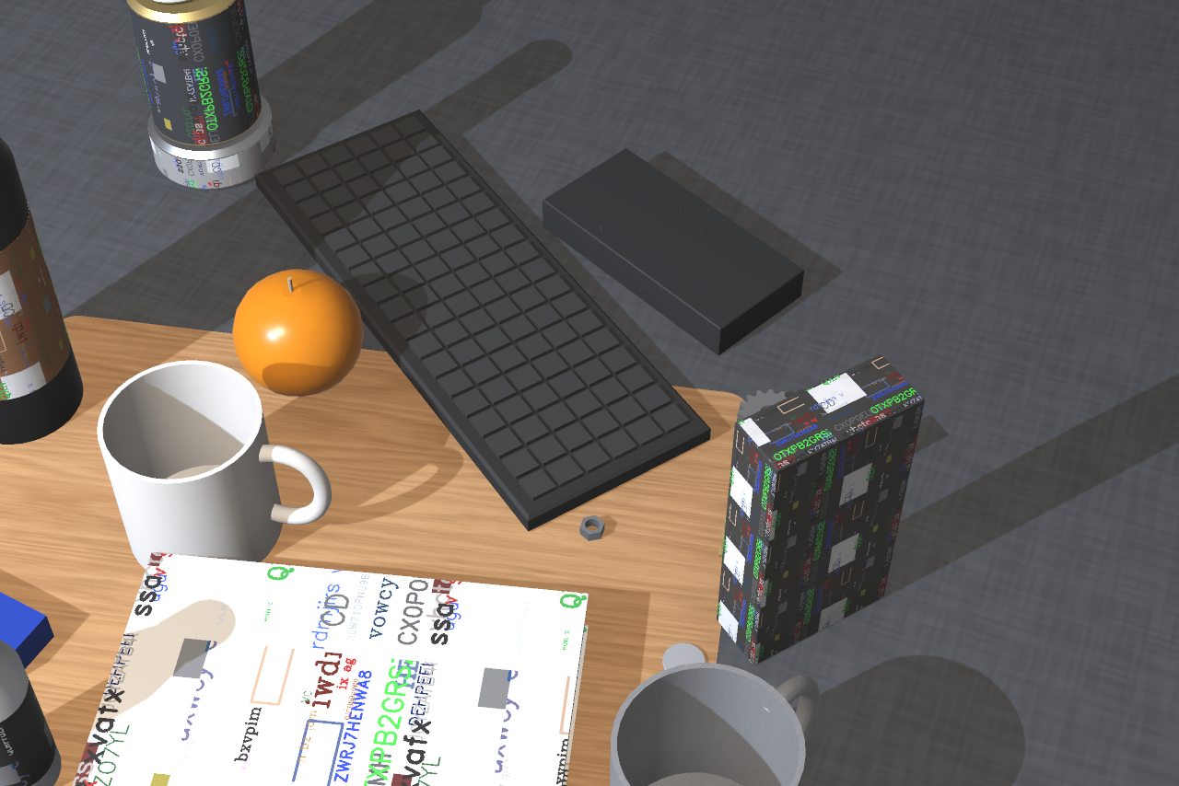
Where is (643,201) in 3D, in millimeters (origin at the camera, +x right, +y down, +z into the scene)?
(36, -128, 1220)

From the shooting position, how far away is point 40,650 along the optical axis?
1.009 m

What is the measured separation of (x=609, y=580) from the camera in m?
1.043

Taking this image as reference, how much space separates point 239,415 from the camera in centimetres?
105.0

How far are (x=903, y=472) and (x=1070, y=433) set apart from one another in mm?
216

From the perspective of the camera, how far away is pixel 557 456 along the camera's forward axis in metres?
1.083

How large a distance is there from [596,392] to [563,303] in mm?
79

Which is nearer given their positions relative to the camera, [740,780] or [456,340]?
[740,780]

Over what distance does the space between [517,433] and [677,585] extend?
0.456ft

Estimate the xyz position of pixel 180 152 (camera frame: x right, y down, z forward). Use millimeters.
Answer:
(-278, -164, 1240)

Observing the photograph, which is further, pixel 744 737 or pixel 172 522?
pixel 172 522

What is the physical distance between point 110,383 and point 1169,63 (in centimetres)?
79.9

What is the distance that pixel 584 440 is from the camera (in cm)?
109.1

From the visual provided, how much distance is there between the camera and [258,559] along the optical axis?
41.23 inches

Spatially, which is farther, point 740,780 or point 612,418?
point 612,418

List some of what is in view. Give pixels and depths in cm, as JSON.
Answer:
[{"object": "mug", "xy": [191, 441], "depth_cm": 107.6}, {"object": "box", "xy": [672, 250], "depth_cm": 118.8}]

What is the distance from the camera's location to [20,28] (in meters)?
1.385

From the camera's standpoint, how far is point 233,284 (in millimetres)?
1202
